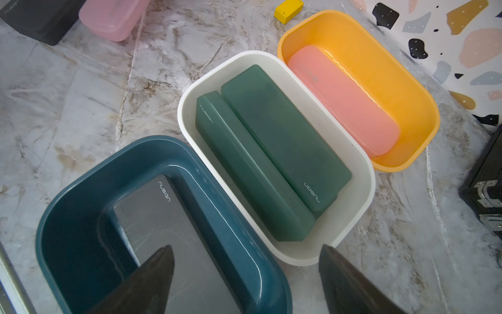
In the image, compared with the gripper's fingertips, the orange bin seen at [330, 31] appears higher.
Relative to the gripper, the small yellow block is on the right.
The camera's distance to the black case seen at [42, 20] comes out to 26.6 centimetres.
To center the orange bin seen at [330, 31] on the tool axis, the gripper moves 14.4 centimetres to the right and 13.3 centimetres up.
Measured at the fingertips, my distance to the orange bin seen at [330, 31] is 36.4 centimetres.
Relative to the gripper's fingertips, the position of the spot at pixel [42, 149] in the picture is higher.
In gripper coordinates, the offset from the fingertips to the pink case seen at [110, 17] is 22.5 centimetres to the left, 14.7 centimetres up and 28.5 centimetres forward.
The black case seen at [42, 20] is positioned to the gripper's left.
